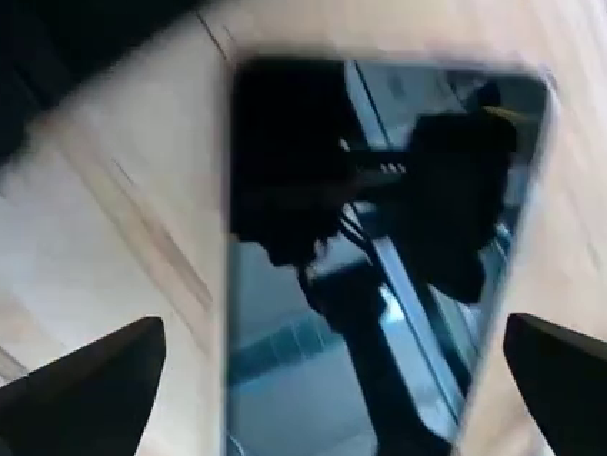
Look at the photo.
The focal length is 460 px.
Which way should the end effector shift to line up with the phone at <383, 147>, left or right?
Right, judging by the image.

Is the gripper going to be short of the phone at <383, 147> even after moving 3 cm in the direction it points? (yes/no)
No.

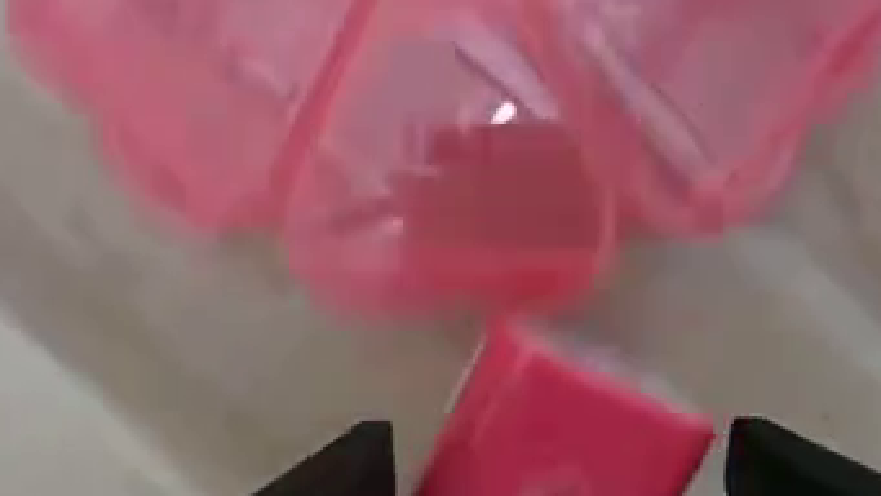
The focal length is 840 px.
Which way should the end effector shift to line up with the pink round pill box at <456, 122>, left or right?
Left, judging by the image.

